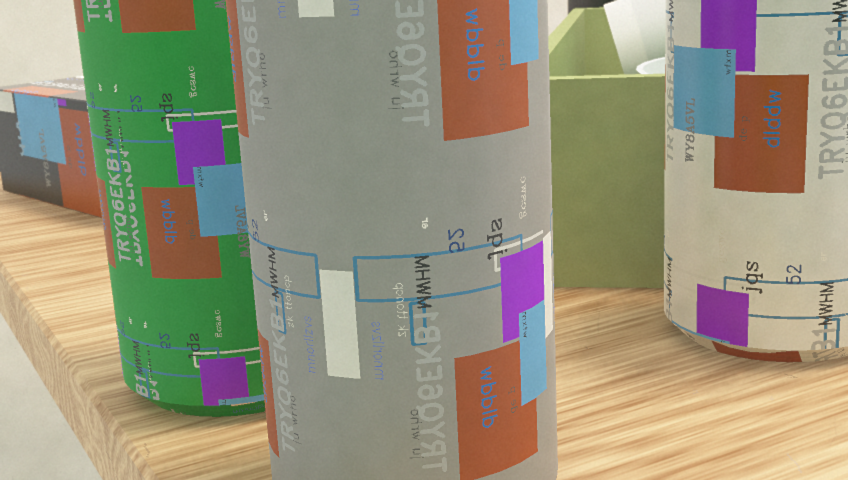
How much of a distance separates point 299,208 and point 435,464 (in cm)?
5.8

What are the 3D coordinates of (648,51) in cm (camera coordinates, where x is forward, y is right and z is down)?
(61.6, 12.7, -10.6)

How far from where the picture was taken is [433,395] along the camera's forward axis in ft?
0.706

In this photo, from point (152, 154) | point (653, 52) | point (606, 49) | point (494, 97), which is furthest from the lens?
point (606, 49)

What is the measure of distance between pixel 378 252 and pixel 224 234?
0.087m

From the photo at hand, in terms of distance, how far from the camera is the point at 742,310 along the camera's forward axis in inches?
12.32

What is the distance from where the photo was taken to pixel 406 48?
7.76 inches

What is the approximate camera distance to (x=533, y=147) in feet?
0.713

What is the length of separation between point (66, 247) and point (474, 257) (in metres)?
0.327

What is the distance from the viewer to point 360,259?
208 mm

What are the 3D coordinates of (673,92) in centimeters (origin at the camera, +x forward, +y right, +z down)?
(32.0, 7.3, -4.3)

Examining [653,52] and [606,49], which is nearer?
[653,52]

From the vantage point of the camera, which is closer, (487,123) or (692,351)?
(487,123)

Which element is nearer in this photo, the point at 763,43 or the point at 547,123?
the point at 547,123

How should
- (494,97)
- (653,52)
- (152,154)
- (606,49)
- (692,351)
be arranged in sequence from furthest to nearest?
(606,49), (653,52), (692,351), (152,154), (494,97)

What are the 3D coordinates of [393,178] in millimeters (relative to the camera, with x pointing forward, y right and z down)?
(203, -6, -11)

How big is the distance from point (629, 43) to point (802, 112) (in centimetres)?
33.4

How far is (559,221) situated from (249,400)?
0.469ft

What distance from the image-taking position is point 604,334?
34.8 centimetres

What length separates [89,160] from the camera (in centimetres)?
53.3

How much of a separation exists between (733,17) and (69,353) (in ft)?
0.755

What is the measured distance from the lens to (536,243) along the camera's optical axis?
0.223m

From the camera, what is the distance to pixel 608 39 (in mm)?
732
